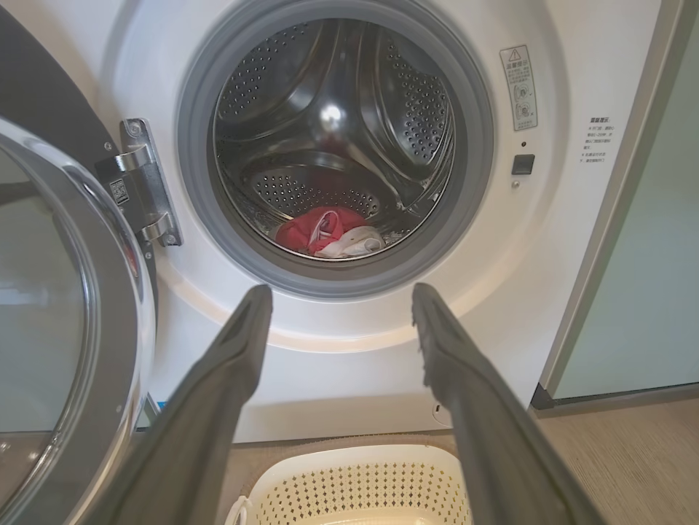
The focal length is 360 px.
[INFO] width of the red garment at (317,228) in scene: 5.2 centimeters
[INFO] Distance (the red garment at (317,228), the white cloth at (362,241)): 6.4 centimeters
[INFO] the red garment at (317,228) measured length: 10.4 centimeters
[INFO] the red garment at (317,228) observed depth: 47.5 centimeters
